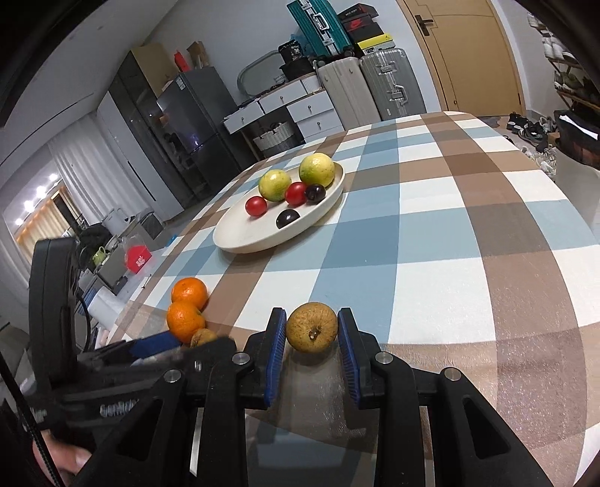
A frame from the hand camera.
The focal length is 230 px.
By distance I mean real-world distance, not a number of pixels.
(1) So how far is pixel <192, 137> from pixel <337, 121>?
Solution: About 144.7 centimetres apart.
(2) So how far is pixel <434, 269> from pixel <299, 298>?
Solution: About 10.6 centimetres apart.
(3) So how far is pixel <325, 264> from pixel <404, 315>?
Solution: About 8.6 centimetres apart.
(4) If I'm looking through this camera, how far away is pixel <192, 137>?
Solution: Looks like 186.2 centimetres.
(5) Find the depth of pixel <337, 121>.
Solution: That's 151.9 centimetres.
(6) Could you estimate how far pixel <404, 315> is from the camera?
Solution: About 13.3 centimetres.
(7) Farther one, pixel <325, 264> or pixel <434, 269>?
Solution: Pixel <325, 264> is more distant.
